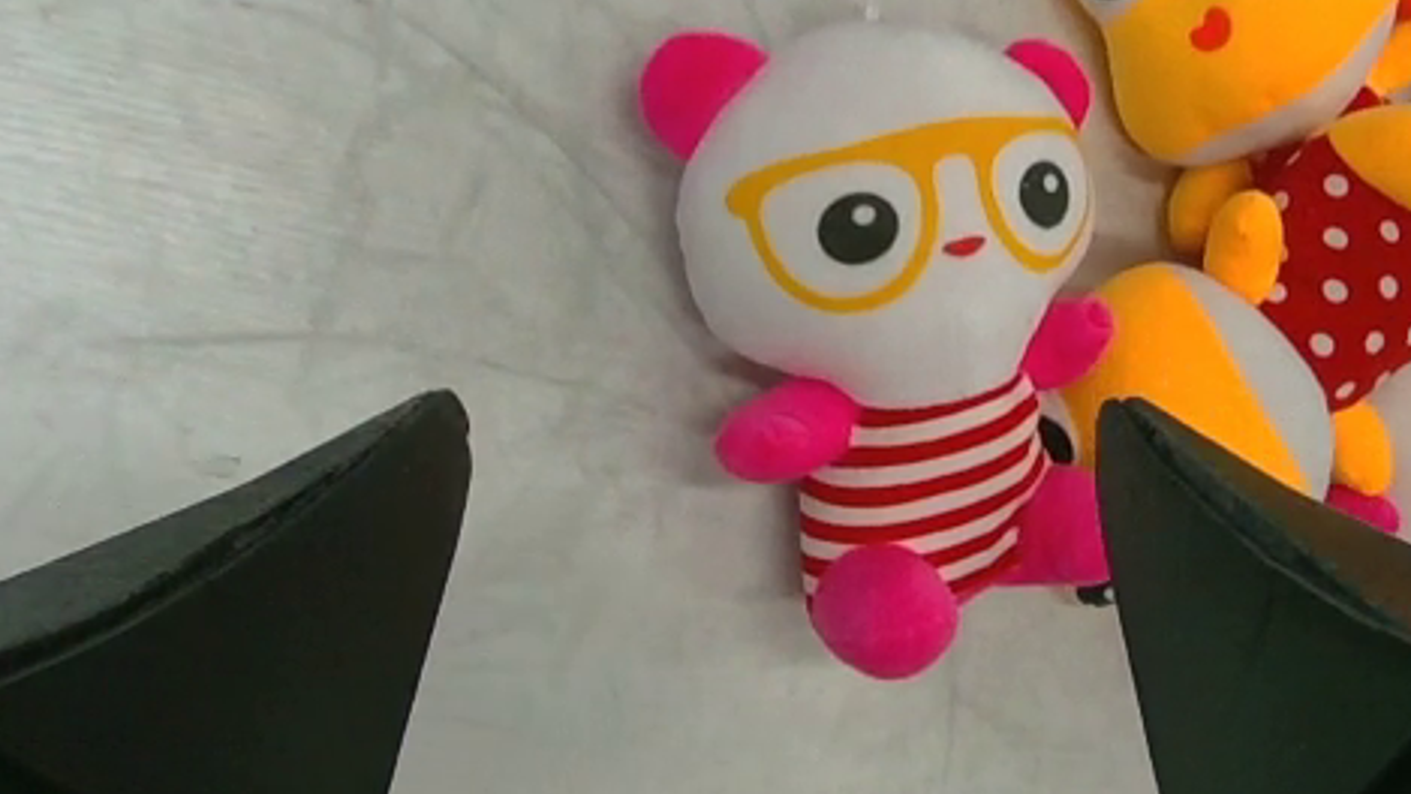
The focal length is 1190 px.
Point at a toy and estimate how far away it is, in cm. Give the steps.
Position in the image: (886, 184)
Edges: (858, 21), (916, 671)
Size in the image = sqrt((916 - 858)^2 + (671 - 21)^2) = 653 px
Actual size ≈ 18.9 cm
Depth = focal length * actual size / size in the image = 1190 * 18.9 / 653 = 34.4 cm
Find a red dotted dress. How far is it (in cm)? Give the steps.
Position in the image: (1361, 299)
Edges: (1263, 312), (1406, 207)
Size in the image = sqrt((1406 - 1263)^2 + (312 - 207)^2) = 177 px
Actual size ≈ 6.3 cm
Depth = focal length * actual size / size in the image = 1190 * 6.3 / 177 = 42.4 cm
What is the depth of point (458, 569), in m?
0.338
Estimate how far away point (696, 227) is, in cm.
34.2
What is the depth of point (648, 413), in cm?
36.9
